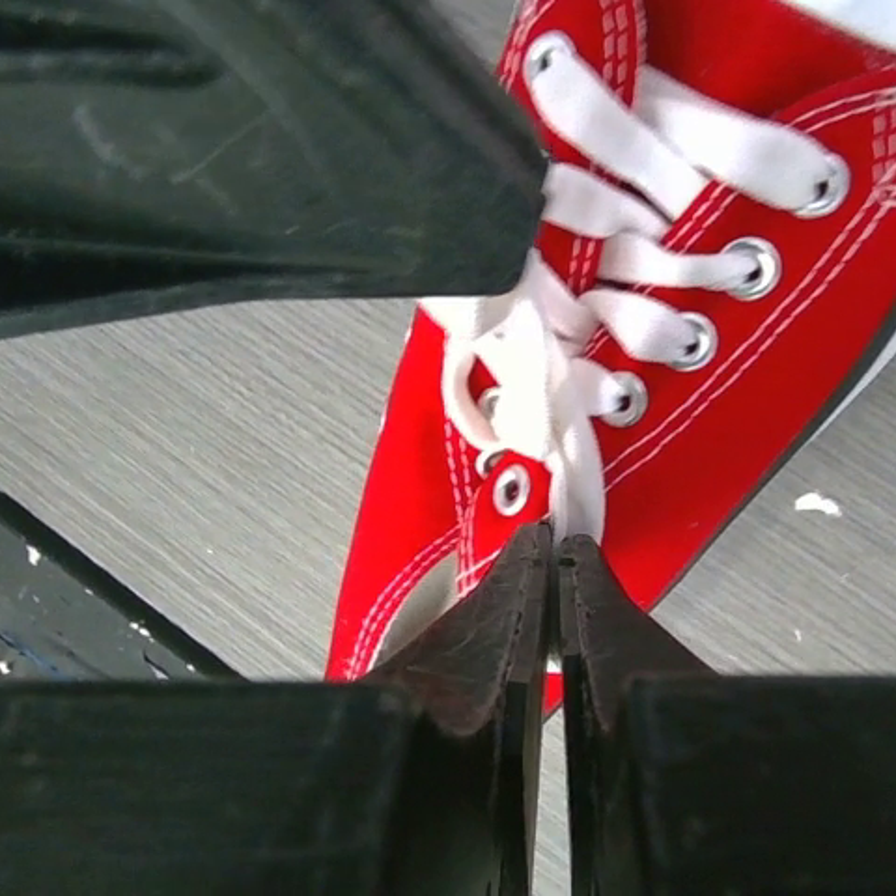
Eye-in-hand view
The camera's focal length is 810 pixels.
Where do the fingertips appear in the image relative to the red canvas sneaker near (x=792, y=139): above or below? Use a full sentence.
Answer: The fingertips appear below the red canvas sneaker near (x=792, y=139) in the image.
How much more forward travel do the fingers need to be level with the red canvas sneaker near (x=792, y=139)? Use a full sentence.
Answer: The approach depth from the fingertips to the red canvas sneaker near (x=792, y=139) is about 29 millimetres.
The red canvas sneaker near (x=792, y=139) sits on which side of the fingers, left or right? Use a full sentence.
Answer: With the gripper as reference, the red canvas sneaker near (x=792, y=139) sits to the right.
